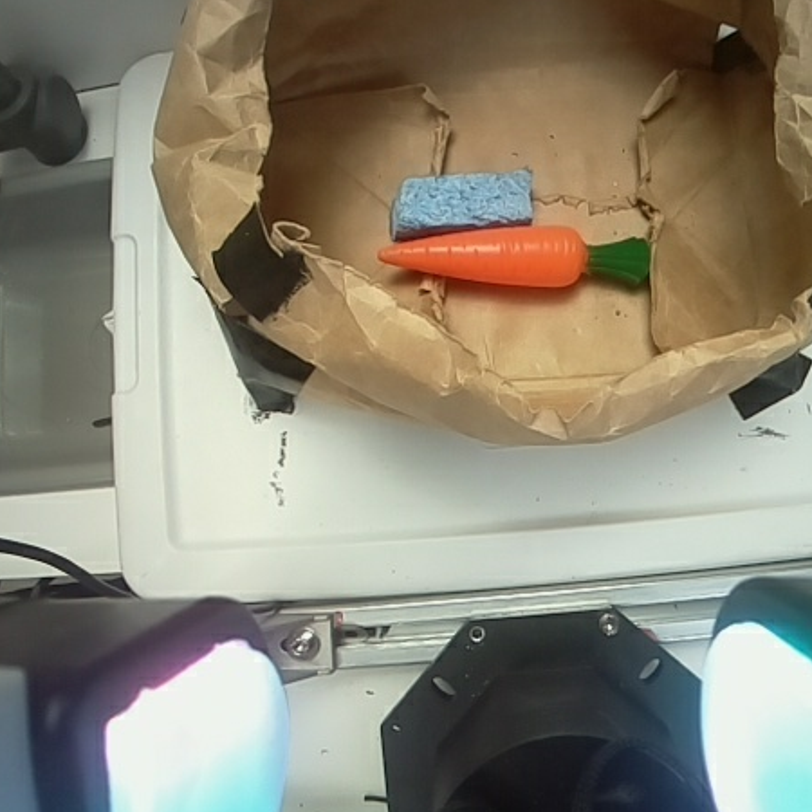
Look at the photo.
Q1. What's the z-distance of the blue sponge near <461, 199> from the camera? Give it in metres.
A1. 0.273

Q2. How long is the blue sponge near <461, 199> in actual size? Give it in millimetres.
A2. 67

